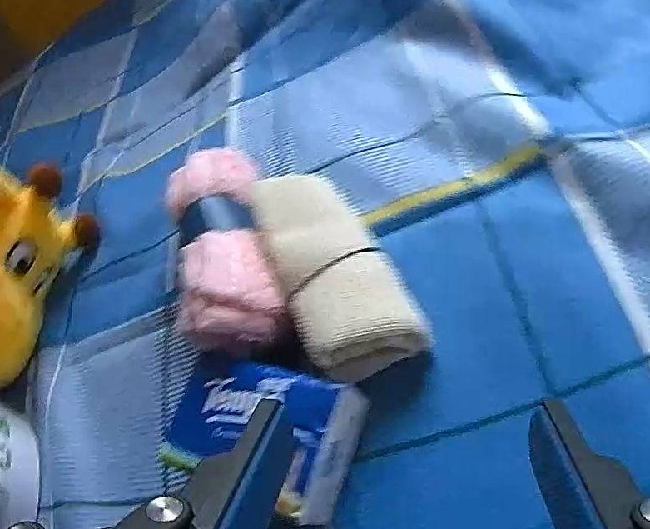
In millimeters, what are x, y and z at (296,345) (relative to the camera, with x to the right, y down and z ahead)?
(-12, 32, 202)

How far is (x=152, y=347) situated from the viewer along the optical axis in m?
0.263

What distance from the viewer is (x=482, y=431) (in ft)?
0.548

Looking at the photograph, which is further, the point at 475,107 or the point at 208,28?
the point at 208,28

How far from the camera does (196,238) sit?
0.225 m

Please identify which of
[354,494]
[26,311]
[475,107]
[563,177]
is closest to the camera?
[354,494]

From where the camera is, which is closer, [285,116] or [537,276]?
[537,276]

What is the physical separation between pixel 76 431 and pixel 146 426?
57mm

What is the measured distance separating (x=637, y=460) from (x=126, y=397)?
239mm

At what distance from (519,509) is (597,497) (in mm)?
86

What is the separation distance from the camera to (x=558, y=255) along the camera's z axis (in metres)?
0.189

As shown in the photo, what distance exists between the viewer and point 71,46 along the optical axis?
624 millimetres

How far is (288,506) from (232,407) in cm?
4.6

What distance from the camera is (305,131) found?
30.4 centimetres

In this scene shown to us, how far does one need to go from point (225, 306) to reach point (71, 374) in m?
0.152

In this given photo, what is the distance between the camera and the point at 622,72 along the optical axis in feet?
0.735

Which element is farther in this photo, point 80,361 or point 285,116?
point 285,116

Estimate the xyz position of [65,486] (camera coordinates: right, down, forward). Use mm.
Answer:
(-147, 118, 236)

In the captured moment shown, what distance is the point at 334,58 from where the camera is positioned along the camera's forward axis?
33.5cm

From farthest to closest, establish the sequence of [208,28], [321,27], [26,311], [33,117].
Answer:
[33,117] → [208,28] → [321,27] → [26,311]

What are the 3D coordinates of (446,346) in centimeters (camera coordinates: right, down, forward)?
(4.6, 3.2, 19.1)

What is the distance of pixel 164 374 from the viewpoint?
0.816 feet
